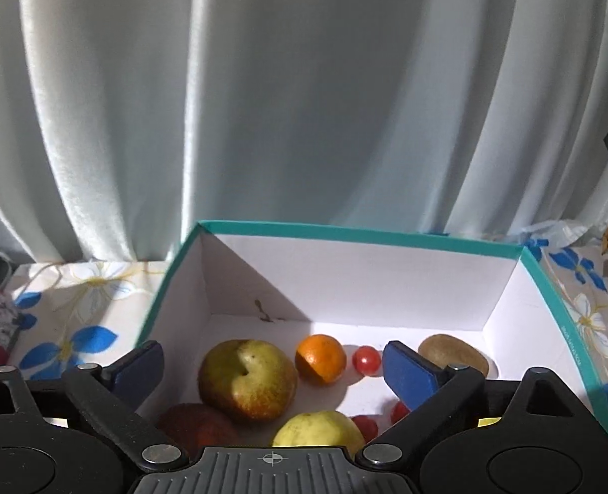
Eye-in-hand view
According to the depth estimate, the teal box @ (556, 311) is 23.8 centimeters from the camera.
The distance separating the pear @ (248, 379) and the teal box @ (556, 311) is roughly 23.4 centimeters.
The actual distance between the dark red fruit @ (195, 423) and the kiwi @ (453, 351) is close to 21.2 centimeters.
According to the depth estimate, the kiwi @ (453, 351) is 29.0 centimeters from the camera.
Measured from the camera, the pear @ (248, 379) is 23.5 centimeters away.
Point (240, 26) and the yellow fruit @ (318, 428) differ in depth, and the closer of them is the yellow fruit @ (318, 428).
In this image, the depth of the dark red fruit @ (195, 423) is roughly 19.3 centimeters.
